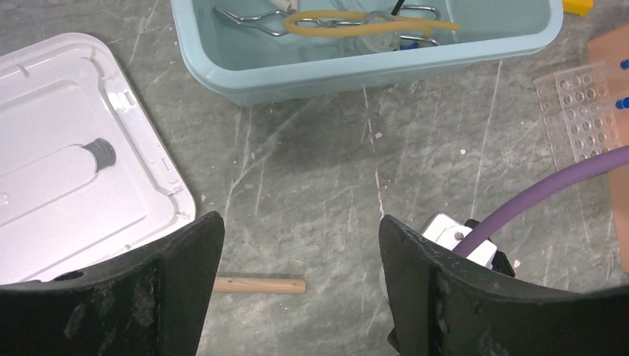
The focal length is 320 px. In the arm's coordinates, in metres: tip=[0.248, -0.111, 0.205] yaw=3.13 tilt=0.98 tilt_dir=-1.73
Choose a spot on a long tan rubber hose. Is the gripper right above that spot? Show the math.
Long tan rubber hose: pixel (405, 24)
Spot straight below the gripper: (267, 209)
Error right in the picture ~ 0.109 m
Error up in the picture ~ 0.166 m
Picture right, in the arm's axes = (cos(yaw), sin(yaw)) = (cos(3.13), sin(3.13)) = (-1.000, 0.012)
Picture up, in the arm's axes = (-sin(yaw), cos(yaw)) = (-0.012, -1.000)
Move = error right * picture right + error up * picture up = 0.109 * (-1.000, 0.012) + 0.166 * (-0.012, -1.000) = (-0.111, -0.165) m
Goal = tip + move = (0.248, -0.111) + (-0.111, -0.165) = (0.137, -0.276) m
Length of the move = sqrt((-0.111)**2 + (-0.165)**2) = 0.199 m
Lined up (within 0.02 m)? 0.199 >= 0.02, so no
